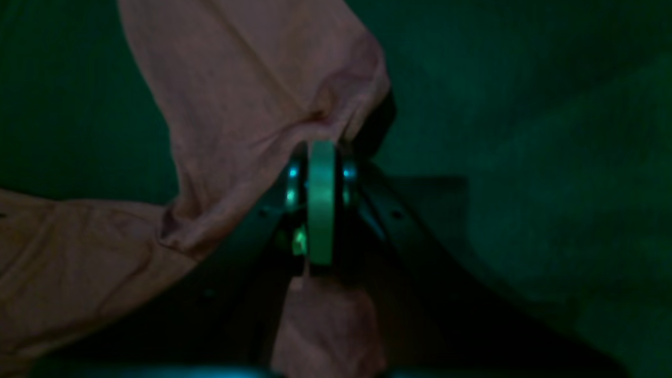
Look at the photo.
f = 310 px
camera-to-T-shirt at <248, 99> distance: 0.165 meters
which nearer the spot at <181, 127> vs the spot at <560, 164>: The spot at <560, 164>
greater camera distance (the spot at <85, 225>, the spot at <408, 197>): The spot at <85, 225>
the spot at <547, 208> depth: 0.153 meters
